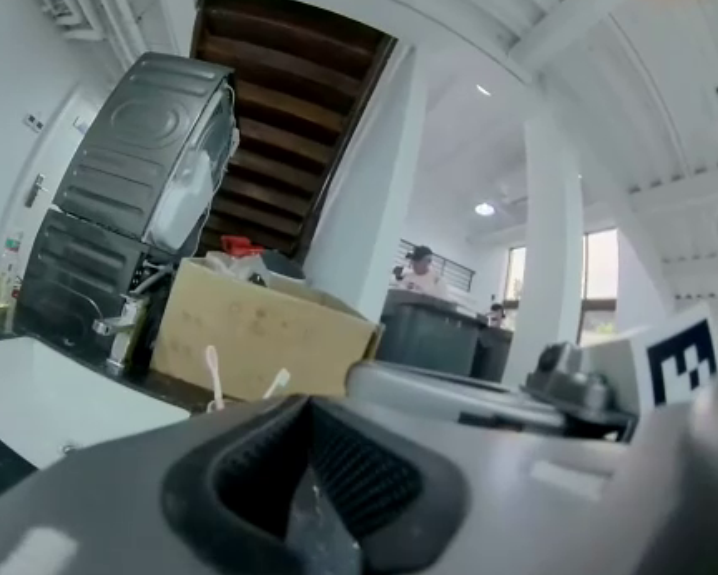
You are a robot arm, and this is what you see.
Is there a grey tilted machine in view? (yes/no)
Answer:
yes
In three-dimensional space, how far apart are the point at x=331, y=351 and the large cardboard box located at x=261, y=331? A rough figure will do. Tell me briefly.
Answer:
I'd say 18 centimetres.
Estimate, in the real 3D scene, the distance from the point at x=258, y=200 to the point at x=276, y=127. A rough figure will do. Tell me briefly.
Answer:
roughly 69 centimetres
